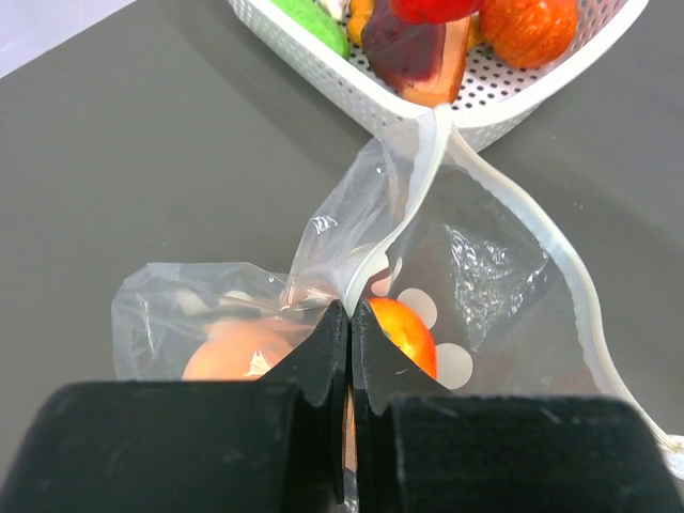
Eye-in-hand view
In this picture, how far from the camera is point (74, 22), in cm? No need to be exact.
42 centimeters.
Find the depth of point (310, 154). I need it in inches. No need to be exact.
It's roughly 14 inches from the lens.
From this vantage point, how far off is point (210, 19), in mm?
Maybe 421 millimeters.
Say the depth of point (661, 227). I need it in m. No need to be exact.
It's roughly 0.31 meters from the lens.
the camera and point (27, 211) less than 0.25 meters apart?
no
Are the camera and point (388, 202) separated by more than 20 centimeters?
no
